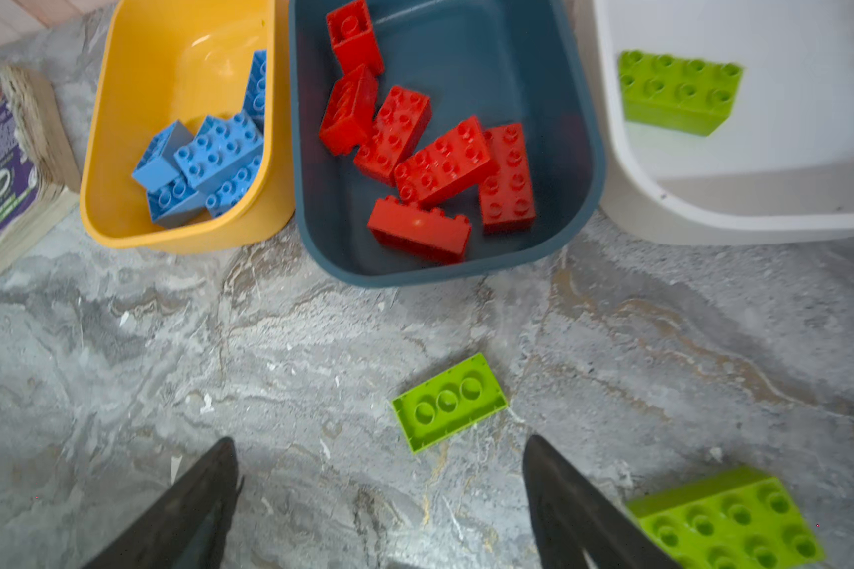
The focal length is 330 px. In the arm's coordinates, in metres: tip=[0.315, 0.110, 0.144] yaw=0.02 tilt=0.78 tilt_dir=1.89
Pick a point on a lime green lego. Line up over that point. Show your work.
Lime green lego: pixel (678, 93)
Spot straight below the gripper: (430, 405)
Error right in the image ≈ 0.156 m
Error up in the image ≈ 0.165 m
Image right, in the arm's axes = (cos(yaw), sin(yaw)) = (cos(0.02), sin(0.02)) = (1.000, 0.020)
Image up, in the arm's axes = (-sin(yaw), cos(yaw)) = (-0.020, 1.000)
Move = error right × image right + error up × image up = 0.156 × (1.000, 0.020) + 0.165 × (-0.020, 1.000) = (0.153, 0.168) m
Goal = tip + move = (0.315, 0.110) + (0.153, 0.168) = (0.468, 0.278) m
Distance to move = √(0.153² + 0.168²) = 0.227 m
Lined up before the move (within 0.02 m)? 0.227 ≥ 0.02, so no
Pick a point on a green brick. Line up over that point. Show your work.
Green brick: pixel (728, 522)
Spot straight below the gripper: (430, 405)
Error right in the image ≈ 0.136 m
Error up in the image ≈ -0.044 m
Image right, in the arm's axes = (cos(yaw), sin(yaw)) = (cos(0.02), sin(0.02)) = (1.000, 0.020)
Image up, in the arm's axes = (-sin(yaw), cos(yaw)) = (-0.020, 1.000)
Move = error right × image right + error up × image up = 0.136 × (1.000, 0.020) + (-0.044) × (-0.020, 1.000) = (0.137, -0.041) m
Goal = tip + move = (0.315, 0.110) + (0.137, -0.041) = (0.452, 0.069) m
Distance to move = √(0.137² + (-0.041)²) = 0.143 m
Lined up before the move (within 0.02 m)? 0.143 ≥ 0.02, so no
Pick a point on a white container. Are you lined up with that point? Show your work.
White container: pixel (751, 160)
Spot straight below the gripper: (430, 405)
Error right in the image ≈ 0.198 m
Error up in the image ≈ 0.131 m
Image right, in the arm's axes = (cos(yaw), sin(yaw)) = (cos(0.02), sin(0.02)) = (1.000, 0.020)
Image up, in the arm's axes = (-sin(yaw), cos(yaw)) = (-0.020, 1.000)
Move = error right × image right + error up × image up = 0.198 × (1.000, 0.020) + 0.131 × (-0.020, 1.000) = (0.195, 0.135) m
Goal = tip + move = (0.315, 0.110) + (0.195, 0.135) = (0.510, 0.245) m
Distance to move = √(0.195² + 0.135²) = 0.237 m
Lined up (within 0.02 m)? 0.237 ≥ 0.02, so no
